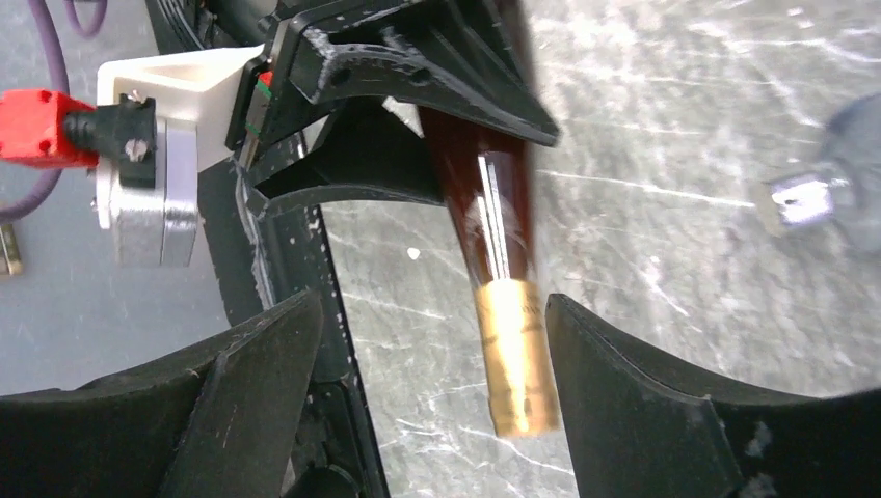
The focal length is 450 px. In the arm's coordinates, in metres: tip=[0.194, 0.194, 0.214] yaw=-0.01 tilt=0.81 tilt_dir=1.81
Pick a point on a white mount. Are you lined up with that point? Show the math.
White mount: at (177, 93)
Going straight down, the gripper lands at: (469, 275)
Offset right in the image ≈ -0.076 m
Offset up in the image ≈ 0.067 m
Image right, in the arm's axes = (cos(yaw), sin(yaw)) = (cos(-0.01), sin(-0.01)) = (1.000, -0.010)
Image up, in the arm's axes = (-sin(yaw), cos(yaw)) = (0.010, 1.000)
Move = offset right × image right + offset up × image up = -0.076 × (1.000, -0.010) + 0.067 × (0.010, 1.000) = (-0.075, 0.068) m
Goal = tip + move = (0.194, 0.194) + (-0.075, 0.068) = (0.119, 0.262) m
Length of the move = √((-0.075)² + 0.068²) = 0.101 m
Lined up (within 0.02 m)? 0.101 ≥ 0.02, so no
